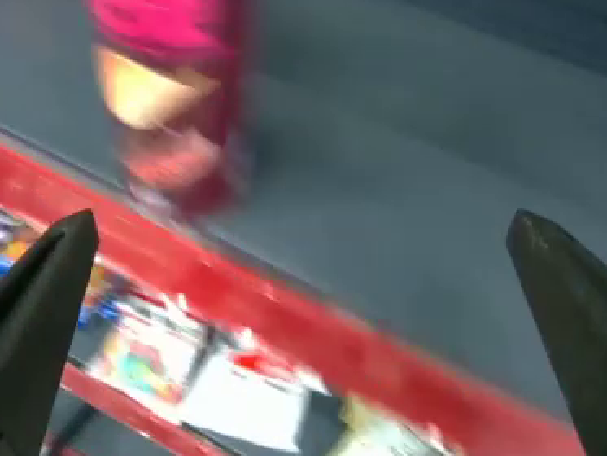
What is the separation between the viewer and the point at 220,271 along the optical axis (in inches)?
10.79

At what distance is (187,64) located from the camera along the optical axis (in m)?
0.19

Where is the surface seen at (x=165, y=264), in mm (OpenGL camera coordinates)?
(-74, -20, -284)

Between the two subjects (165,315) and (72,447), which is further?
(72,447)

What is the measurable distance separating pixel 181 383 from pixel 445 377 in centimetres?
45.2

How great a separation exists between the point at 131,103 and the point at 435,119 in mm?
232

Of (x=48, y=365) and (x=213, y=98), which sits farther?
(x=213, y=98)

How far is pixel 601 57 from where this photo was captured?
1.433 feet

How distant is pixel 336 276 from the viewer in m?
0.28

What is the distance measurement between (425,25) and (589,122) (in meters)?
0.14

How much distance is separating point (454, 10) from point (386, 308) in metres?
0.29

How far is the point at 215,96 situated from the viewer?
208mm

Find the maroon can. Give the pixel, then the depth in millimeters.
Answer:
(173,75), 192 millimeters

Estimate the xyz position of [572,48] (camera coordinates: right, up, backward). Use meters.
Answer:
(0.208, 0.139, -0.440)

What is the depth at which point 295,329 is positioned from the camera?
0.894 feet

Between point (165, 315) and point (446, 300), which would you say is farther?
point (165, 315)

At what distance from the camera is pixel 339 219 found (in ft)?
1.01

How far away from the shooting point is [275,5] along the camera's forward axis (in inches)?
17.32
